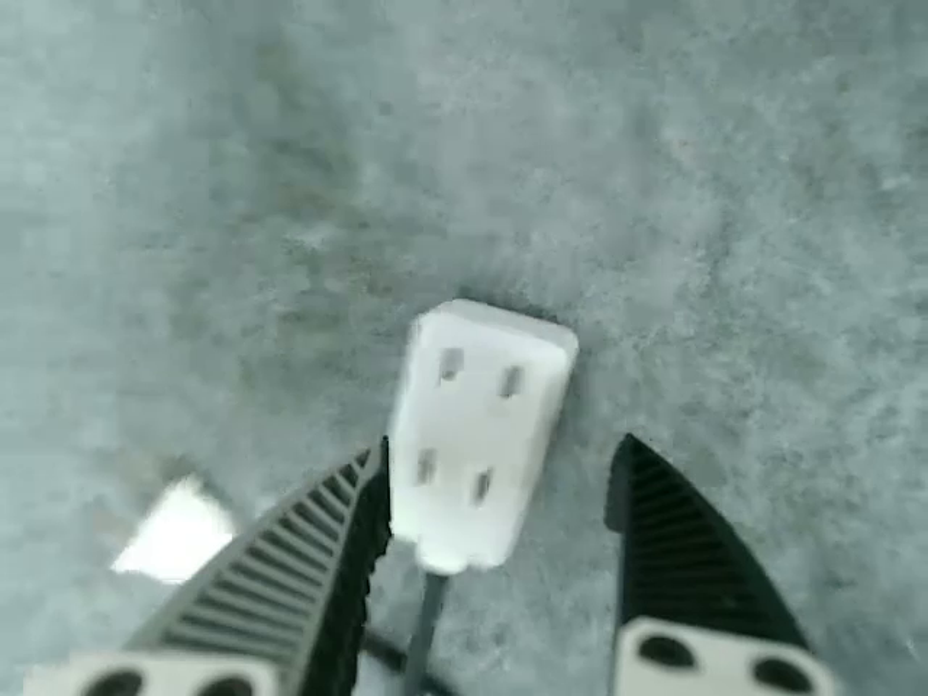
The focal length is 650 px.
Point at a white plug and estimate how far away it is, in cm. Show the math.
Position in the image: (487, 369)
Edge pixels: (393, 420), (541, 461)
Apparent span = √((541 - 393)² + (461 - 420)²) = 154 px
Actual span ≈ 3.2 cm
Depth = focal length × actual span / apparent span = 650 × 3.2 / 154 = 13.5 cm
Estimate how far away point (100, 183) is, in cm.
15.3
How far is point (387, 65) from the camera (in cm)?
13.4
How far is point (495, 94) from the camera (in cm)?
13.1
